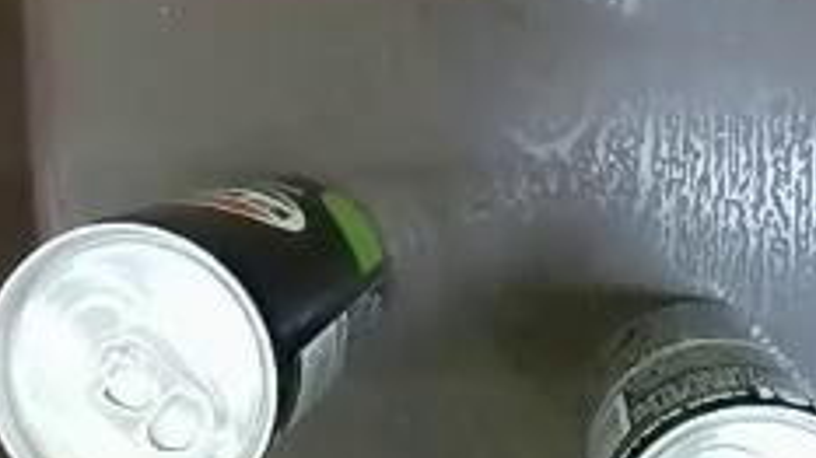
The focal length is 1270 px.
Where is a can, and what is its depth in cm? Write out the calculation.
Position in the image: (162, 340)
Edges: (66, 233), (288, 425)
Span in the image = sqrt((288 - 66)^2 + (425 - 233)^2) = 294 px
Physical span ≈ 4.8 cm
Depth = focal length * physical span / span in the image = 1270 * 4.8 / 294 = 20.7 cm
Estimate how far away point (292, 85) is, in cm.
30.3
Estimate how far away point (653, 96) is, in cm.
29.9
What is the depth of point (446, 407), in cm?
32.1
